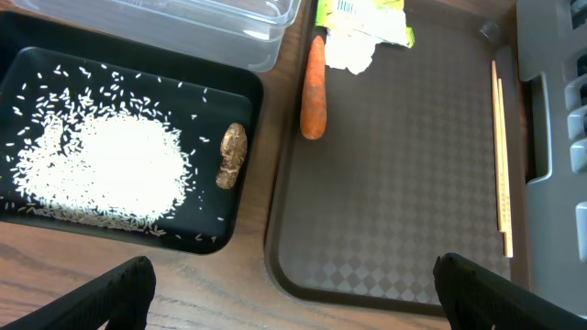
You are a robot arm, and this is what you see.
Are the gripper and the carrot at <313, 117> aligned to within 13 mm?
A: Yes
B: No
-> B
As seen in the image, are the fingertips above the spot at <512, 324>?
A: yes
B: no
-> A
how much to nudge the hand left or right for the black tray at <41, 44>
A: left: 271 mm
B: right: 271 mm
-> A
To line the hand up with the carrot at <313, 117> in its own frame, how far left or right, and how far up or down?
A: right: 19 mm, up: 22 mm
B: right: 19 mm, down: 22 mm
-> B
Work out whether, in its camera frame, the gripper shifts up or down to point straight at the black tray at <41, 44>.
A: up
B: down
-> A
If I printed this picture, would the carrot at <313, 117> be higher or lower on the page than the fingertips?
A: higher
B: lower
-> A
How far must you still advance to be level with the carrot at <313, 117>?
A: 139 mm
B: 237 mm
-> B
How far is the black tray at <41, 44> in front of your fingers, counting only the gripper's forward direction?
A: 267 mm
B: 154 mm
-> A
